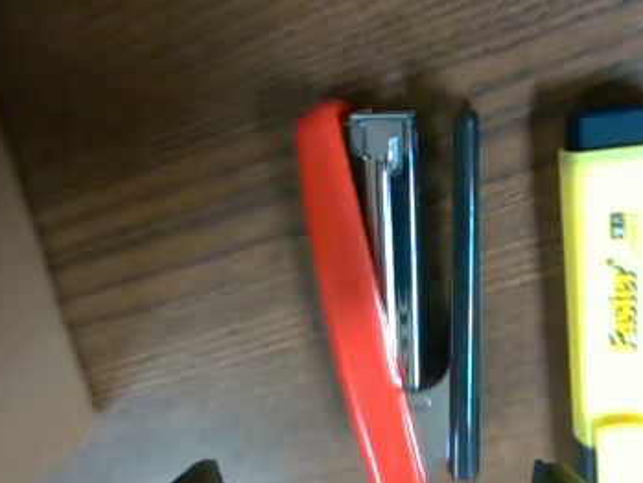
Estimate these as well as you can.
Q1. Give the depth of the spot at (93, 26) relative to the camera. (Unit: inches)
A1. 6 inches

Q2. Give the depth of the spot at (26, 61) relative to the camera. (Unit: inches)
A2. 7 inches

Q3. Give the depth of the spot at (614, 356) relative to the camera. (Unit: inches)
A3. 5 inches

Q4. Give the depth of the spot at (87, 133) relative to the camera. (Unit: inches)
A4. 7 inches

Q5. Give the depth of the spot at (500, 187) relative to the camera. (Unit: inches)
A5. 6 inches

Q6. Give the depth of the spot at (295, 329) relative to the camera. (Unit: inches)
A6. 7 inches

